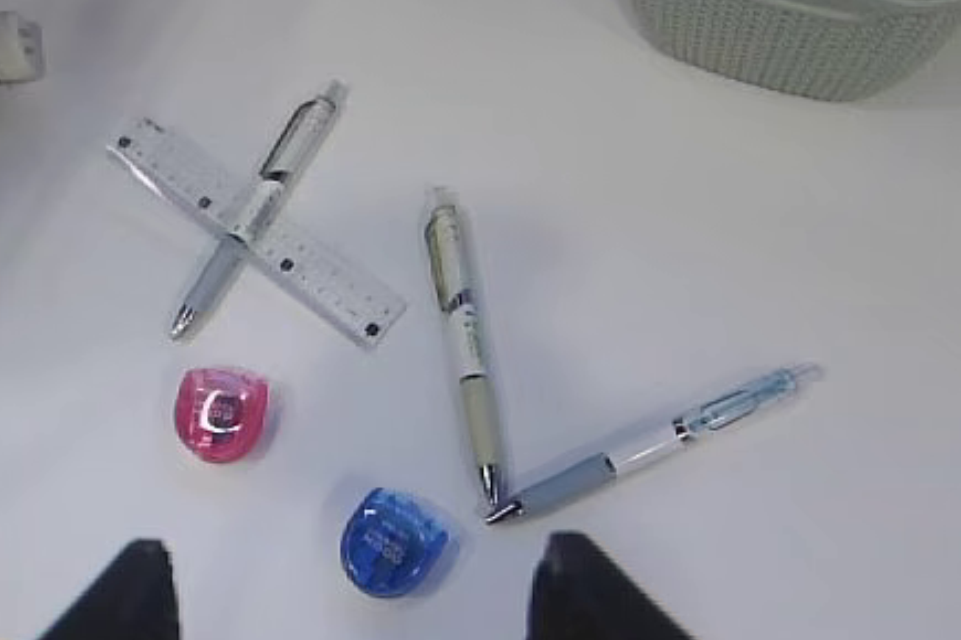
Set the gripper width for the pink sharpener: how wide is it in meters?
~0.04 metres
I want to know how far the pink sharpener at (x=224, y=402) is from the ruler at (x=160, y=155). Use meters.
~0.13 metres
